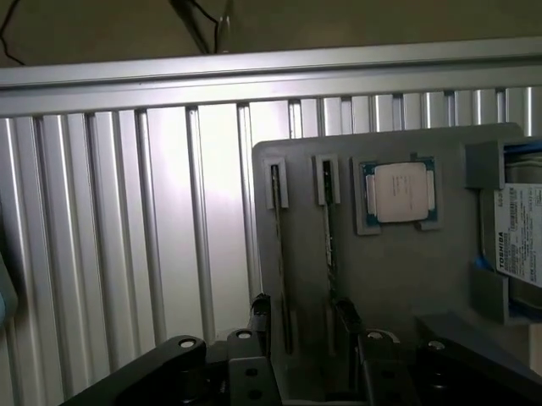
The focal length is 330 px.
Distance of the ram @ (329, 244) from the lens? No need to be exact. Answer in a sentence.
Seen from the camera, the ram @ (329, 244) lies at a depth of 10 inches.
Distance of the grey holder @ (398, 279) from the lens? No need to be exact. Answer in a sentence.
Seen from the camera, the grey holder @ (398, 279) lies at a depth of 10 inches.
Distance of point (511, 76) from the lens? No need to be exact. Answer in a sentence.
Seen from the camera, point (511, 76) lies at a depth of 10 inches.
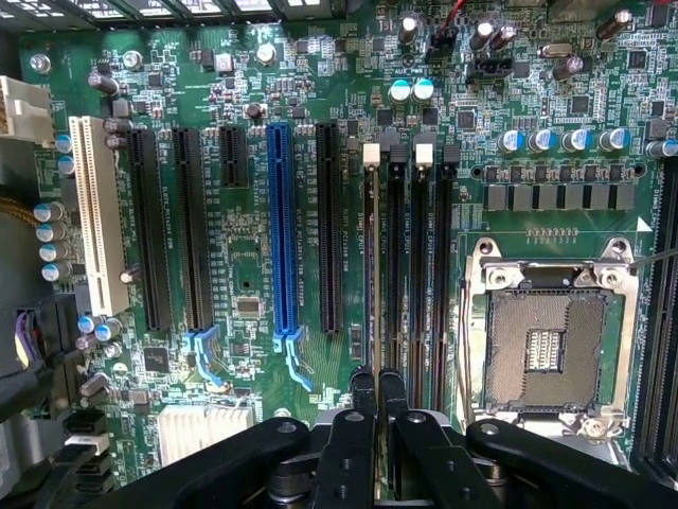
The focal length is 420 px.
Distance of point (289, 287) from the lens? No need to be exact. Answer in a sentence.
Seen from the camera, point (289, 287) lies at a depth of 7 inches.
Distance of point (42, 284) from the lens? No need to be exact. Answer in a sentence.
Seen from the camera, point (42, 284) lies at a depth of 8 inches.
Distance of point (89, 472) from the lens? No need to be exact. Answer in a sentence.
Seen from the camera, point (89, 472) lies at a depth of 8 inches.
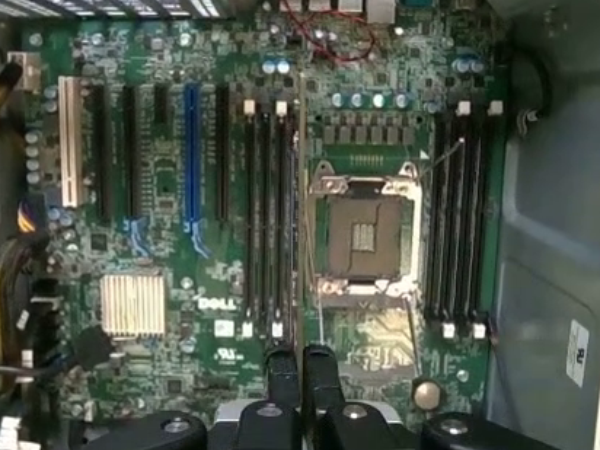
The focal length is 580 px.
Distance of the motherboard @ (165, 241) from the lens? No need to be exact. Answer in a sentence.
Seen from the camera, the motherboard @ (165, 241) lies at a depth of 15 inches.
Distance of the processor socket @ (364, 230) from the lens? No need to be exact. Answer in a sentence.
Seen from the camera, the processor socket @ (364, 230) lies at a depth of 16 inches.
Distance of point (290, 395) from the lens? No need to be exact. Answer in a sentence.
Seen from the camera, point (290, 395) lies at a depth of 5 inches.
